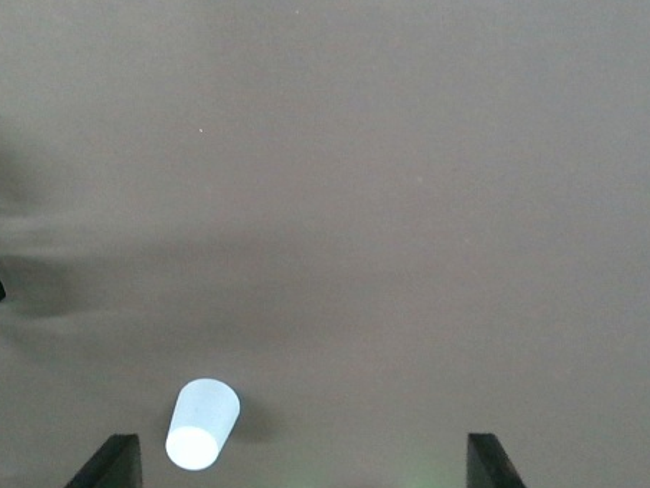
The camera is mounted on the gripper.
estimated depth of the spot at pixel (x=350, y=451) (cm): 69.2
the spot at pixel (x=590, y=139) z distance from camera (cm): 56.0
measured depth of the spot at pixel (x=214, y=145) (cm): 57.0
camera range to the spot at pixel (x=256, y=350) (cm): 64.7
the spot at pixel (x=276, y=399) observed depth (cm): 66.9
